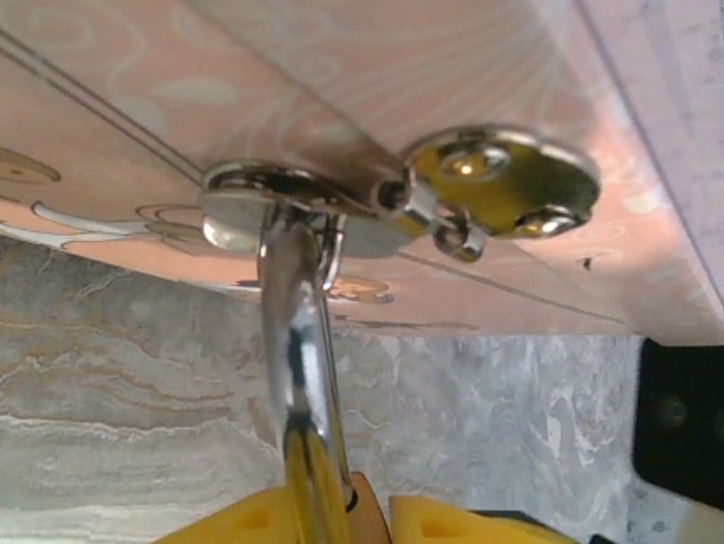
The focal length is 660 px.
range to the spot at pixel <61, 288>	121 mm
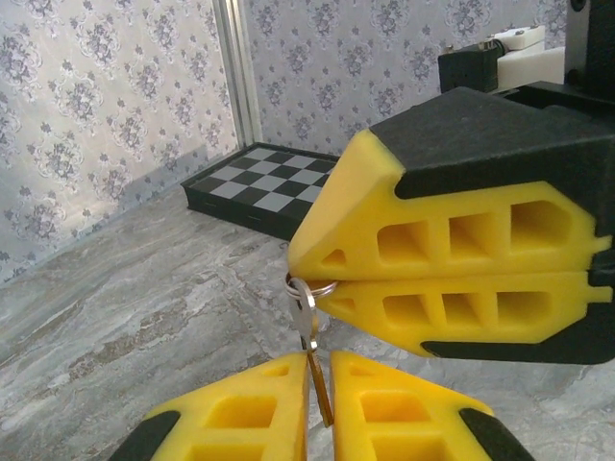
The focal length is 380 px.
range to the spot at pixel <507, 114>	77 mm
